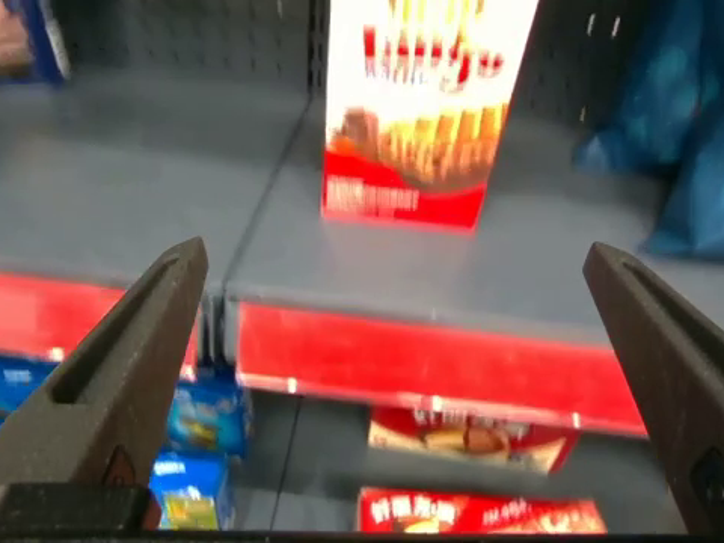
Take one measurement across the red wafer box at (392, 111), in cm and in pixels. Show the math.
Real size ≈ 10.8 cm
Opposite edges: (327, 109), (507, 116)
Apparent size = √((507 − 327)² + (116 − 109)²) = 180 px
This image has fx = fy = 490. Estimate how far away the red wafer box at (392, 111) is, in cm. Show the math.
Distance from the camera = focal length × real size ÷ apparent size = 490 × 10.8 ÷ 180 = 29.4 cm
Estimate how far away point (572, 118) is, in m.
0.51
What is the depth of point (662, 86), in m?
0.40
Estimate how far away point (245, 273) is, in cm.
27.3
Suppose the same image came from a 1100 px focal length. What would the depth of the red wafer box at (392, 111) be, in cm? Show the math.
Distance from the camera = focal length × real size ÷ apparent size = 1100 × 10.8 ÷ 180 = 66.0 cm
